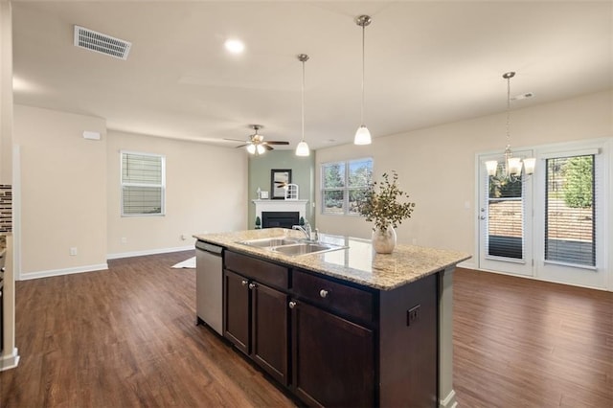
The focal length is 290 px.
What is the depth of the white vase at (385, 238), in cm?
198.8
